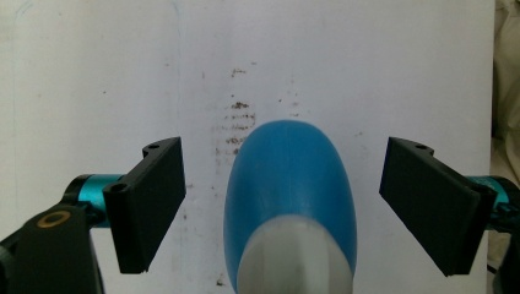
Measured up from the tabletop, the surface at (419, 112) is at 0 mm.
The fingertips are 147 mm off the tabletop.
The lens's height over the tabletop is 261 mm.
